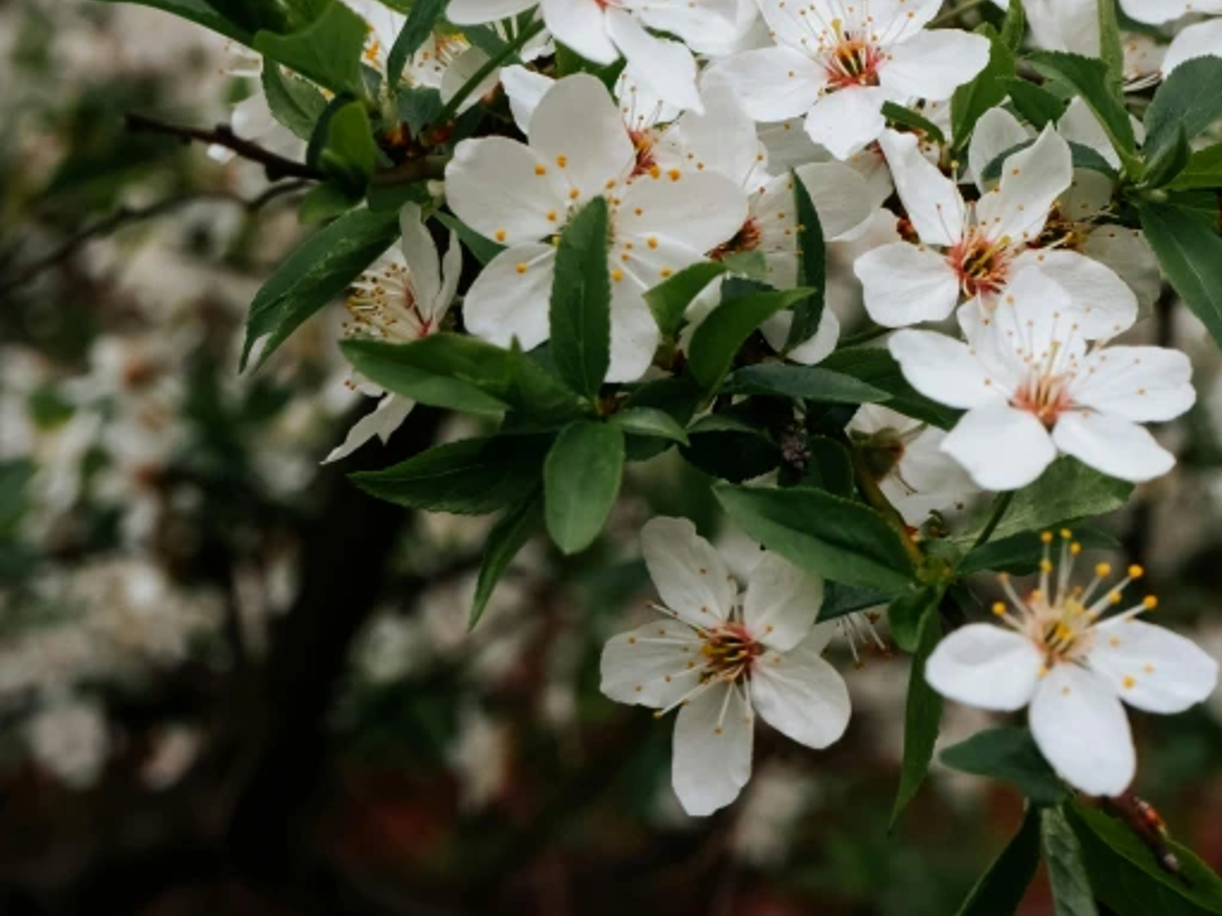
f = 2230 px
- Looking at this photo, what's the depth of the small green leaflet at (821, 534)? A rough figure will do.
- Around 17cm
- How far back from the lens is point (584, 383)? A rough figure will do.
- Around 18cm
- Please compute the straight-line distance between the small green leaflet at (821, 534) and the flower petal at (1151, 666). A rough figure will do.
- Around 3cm
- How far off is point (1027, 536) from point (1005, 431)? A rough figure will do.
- Around 1cm
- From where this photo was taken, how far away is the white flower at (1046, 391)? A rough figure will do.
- Around 18cm
